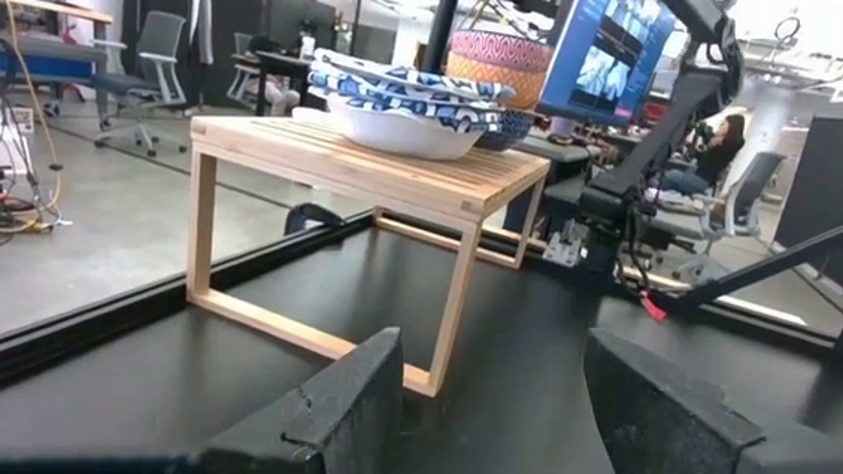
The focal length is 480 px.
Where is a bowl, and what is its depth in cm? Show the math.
Location: (399, 133)
Endpoints: (336, 118), (468, 149)
Span in pixels = sqrt((468 - 336)**2 + (149 - 118)**2) = 136 px
Real span ~ 11.8 cm
Distance = focal length * real span / span in pixels = 480 * 11.8 / 136 = 41.6 cm
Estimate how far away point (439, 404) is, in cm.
38.7
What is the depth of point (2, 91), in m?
2.761
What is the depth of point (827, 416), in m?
0.504
